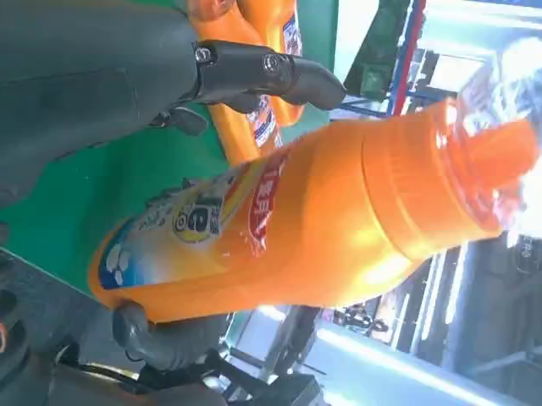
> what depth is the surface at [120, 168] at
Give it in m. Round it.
About 0.34 m
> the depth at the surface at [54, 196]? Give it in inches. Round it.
About 11 in
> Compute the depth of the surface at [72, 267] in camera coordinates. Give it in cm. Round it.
About 31 cm
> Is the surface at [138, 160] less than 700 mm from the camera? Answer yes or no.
Yes
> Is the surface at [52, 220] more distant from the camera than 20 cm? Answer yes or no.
Yes
